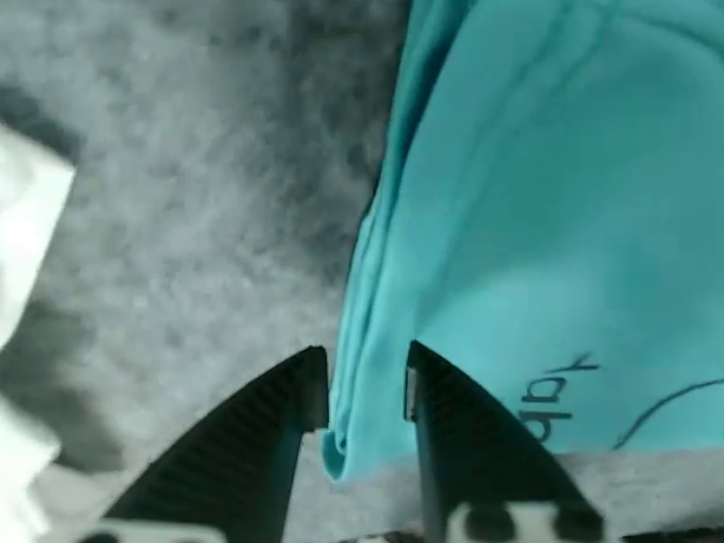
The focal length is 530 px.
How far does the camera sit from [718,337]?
0.163 metres

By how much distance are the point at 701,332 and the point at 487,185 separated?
9.2cm

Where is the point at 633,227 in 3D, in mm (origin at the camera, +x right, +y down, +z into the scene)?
(67, -11, 133)

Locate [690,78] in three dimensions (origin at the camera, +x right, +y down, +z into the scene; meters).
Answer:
(0.066, -0.039, 0.108)

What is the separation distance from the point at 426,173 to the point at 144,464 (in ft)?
0.449

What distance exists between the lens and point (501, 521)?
7.4 centimetres

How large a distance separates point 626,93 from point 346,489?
0.520ft

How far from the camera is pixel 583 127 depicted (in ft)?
0.372

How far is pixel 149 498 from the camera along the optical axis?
0.082 m

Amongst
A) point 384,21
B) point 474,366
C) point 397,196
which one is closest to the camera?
point 384,21

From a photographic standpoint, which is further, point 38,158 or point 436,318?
point 436,318

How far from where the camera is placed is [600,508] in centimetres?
24.3

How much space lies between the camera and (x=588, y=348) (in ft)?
0.525

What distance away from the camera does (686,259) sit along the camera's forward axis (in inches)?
5.56

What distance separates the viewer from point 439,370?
119 millimetres

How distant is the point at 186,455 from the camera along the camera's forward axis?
0.092 meters

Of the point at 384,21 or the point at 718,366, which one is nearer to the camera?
the point at 384,21

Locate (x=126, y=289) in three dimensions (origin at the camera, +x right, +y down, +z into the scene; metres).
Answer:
(-0.056, 0.004, 0.127)

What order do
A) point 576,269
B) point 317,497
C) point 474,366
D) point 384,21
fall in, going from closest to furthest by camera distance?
point 384,21
point 576,269
point 474,366
point 317,497

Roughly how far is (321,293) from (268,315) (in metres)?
0.015

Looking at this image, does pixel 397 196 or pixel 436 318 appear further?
pixel 436 318

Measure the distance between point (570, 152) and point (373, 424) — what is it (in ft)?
0.305

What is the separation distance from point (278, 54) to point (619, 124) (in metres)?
0.072
